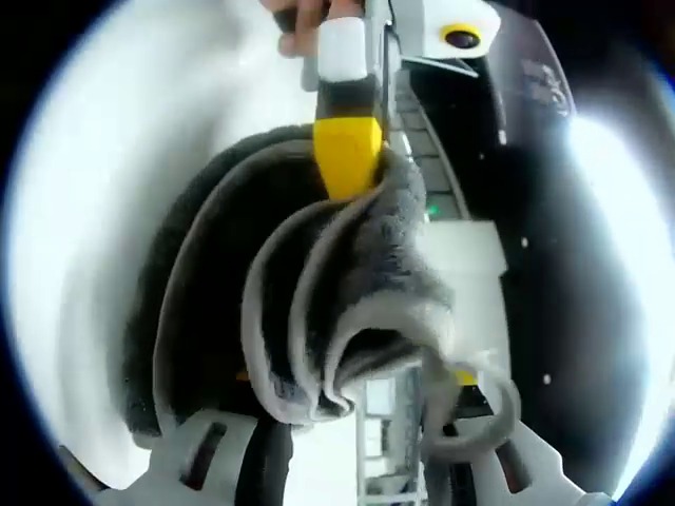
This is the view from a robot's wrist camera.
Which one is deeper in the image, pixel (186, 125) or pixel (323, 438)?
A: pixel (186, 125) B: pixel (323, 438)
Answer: B: pixel (323, 438)
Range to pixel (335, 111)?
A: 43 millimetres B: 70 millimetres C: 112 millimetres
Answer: B: 70 millimetres
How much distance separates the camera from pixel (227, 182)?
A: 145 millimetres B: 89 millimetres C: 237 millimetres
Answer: B: 89 millimetres
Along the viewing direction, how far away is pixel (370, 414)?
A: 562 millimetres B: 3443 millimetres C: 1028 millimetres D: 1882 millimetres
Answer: D: 1882 millimetres
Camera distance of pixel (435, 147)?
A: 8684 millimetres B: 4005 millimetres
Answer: B: 4005 millimetres
